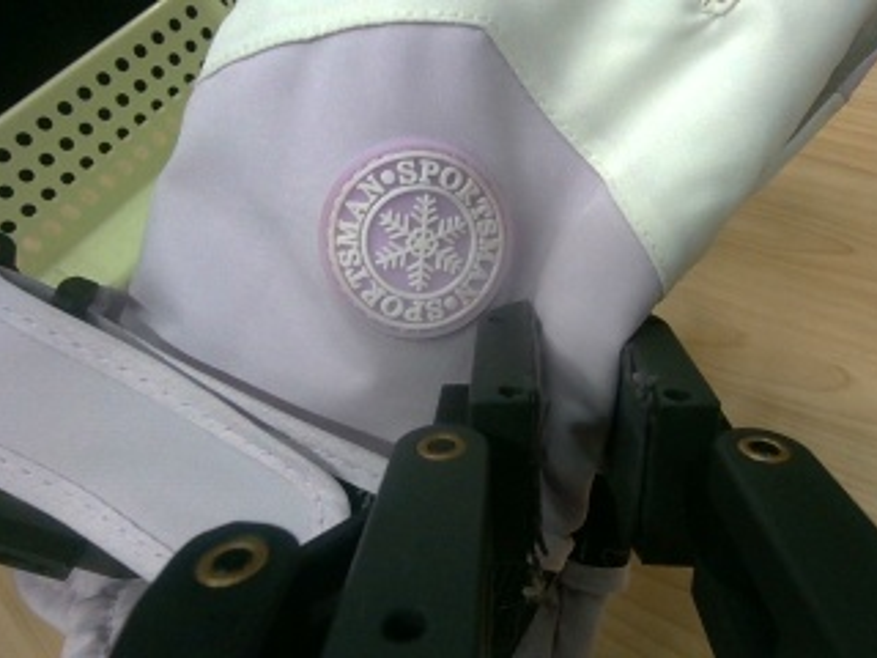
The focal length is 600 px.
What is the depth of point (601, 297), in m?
0.092
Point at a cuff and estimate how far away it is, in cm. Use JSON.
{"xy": [574, 453], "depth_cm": 9.5}
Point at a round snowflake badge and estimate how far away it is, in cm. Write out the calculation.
Location: (420, 242)
Edge pixels: (375, 320), (455, 160)
Size in the image = √((455 - 375)² + (320 - 160)²) = 179 px
Physical size ≈ 2.7 cm
Depth = focal length × physical size / size in the image = 600 × 2.7 / 179 = 9.1 cm
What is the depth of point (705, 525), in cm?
7.5
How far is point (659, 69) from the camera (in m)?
0.088
